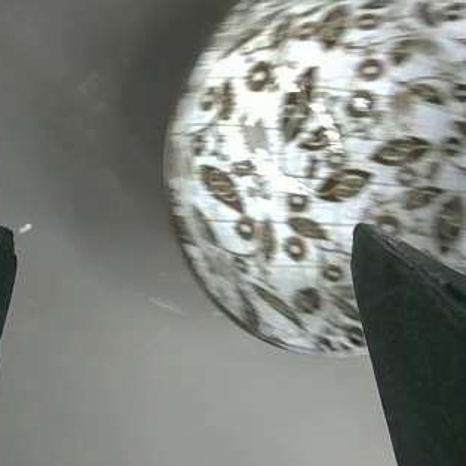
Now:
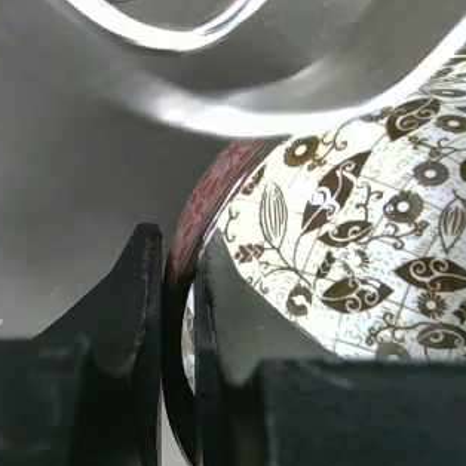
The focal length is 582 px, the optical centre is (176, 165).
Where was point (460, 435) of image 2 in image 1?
on the gripper
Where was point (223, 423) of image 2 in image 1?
on the gripper
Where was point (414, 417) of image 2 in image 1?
on the gripper
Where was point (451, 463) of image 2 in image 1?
on the gripper
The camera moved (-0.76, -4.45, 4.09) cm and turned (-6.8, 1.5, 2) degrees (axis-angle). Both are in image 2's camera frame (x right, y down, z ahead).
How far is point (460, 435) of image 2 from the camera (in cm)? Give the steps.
In image 1: it moves with the camera, so can't triangulate
Depth: about 3.0 cm
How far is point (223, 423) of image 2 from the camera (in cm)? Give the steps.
In image 1: it moves with the camera, so can't triangulate
Depth: about 4.9 cm
